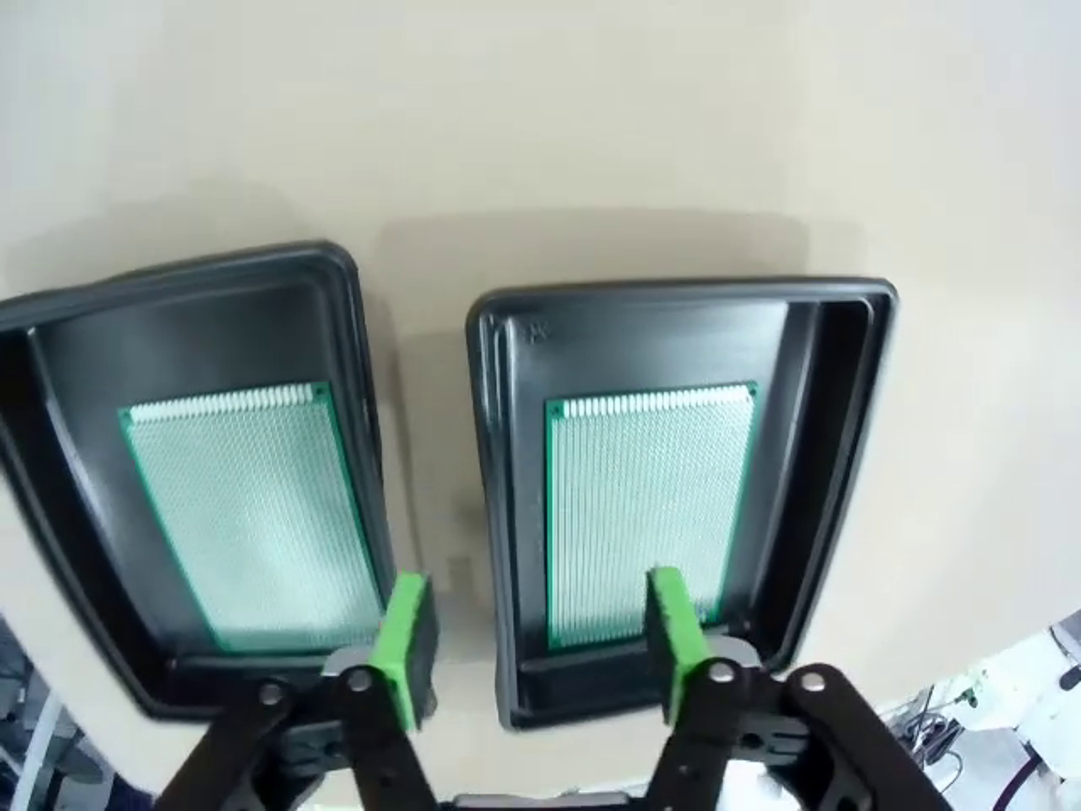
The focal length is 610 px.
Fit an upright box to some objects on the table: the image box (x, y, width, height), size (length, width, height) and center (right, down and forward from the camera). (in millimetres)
- black plastic tray: [466, 279, 431, 451], [185, 137, 34], [47, 42, 215] mm

